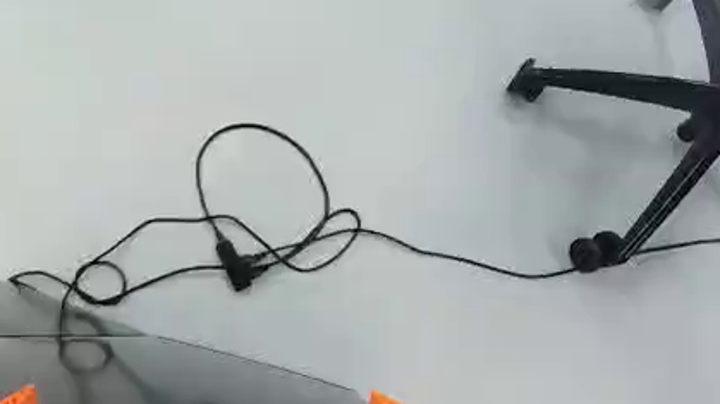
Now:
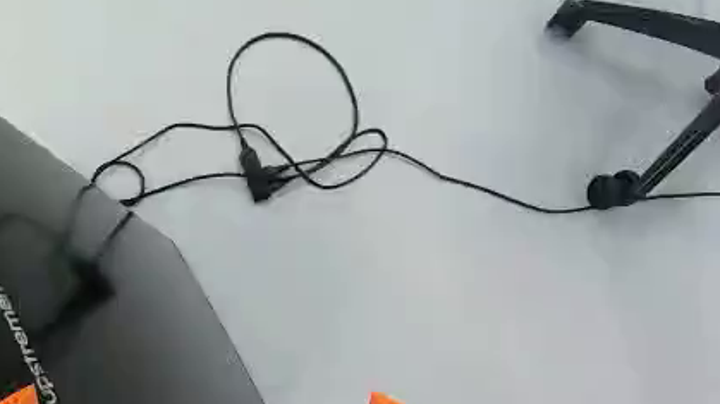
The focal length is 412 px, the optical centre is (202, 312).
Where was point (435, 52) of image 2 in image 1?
[397, 129]
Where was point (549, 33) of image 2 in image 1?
[508, 99]
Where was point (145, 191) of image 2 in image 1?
[127, 288]
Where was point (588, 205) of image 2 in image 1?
[572, 267]
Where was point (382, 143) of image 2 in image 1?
[355, 223]
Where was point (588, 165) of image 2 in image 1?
[566, 228]
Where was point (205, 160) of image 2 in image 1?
[183, 254]
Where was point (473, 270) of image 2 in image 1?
[463, 343]
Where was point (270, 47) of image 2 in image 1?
[235, 138]
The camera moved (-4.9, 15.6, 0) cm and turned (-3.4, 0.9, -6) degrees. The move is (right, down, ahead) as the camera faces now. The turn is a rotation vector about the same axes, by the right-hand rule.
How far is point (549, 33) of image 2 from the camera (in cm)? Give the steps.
In image 1: (508, 99)
Lens distortion: too large to triangulate
Depth by eye: about 84.2 cm
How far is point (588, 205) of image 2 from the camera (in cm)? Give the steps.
In image 1: (572, 267)
Lens distortion: too large to triangulate
Depth by eye: about 82.8 cm
